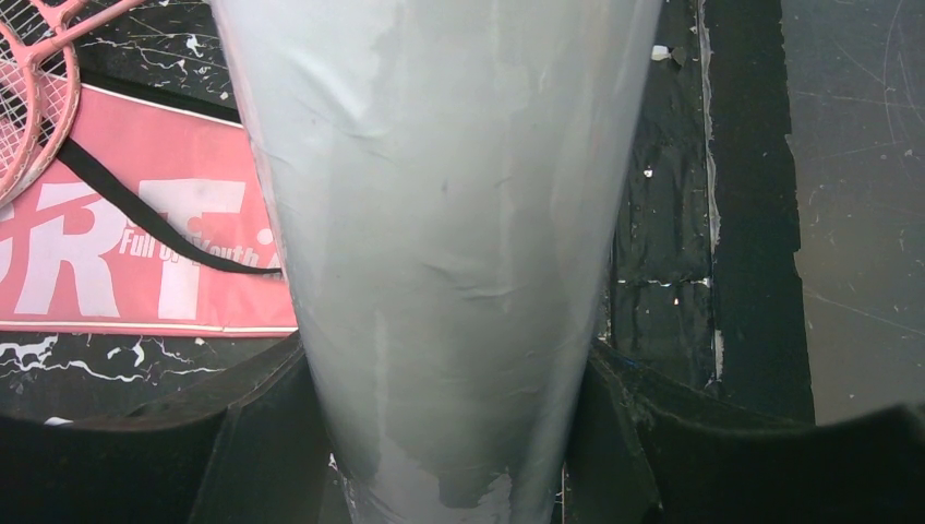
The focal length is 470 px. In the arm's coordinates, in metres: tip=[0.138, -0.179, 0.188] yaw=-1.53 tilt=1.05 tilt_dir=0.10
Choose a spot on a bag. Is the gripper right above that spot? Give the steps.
Bag: pixel (131, 251)
Going straight down, the gripper lands at: (446, 322)
Error right in the picture: about -0.250 m
Error up in the picture: about 0.060 m
Picture right, in the arm's axes = (cos(yaw), sin(yaw)) = (cos(-1.53), sin(-1.53)) = (0.041, -0.999)
Picture up, in the arm's axes = (-sin(yaw), cos(yaw)) = (0.999, 0.041)
Move = error right * picture right + error up * picture up = -0.250 * (0.041, -0.999) + 0.060 * (0.999, 0.041) = (0.050, 0.252) m
New position = tip + move = (0.138, -0.179) + (0.050, 0.252) = (0.188, 0.073) m
Distance to move = sqrt(0.050^2 + 0.252^2) = 0.257 m
Lined up (within 0.02 m)? 0.257 >= 0.02, so no
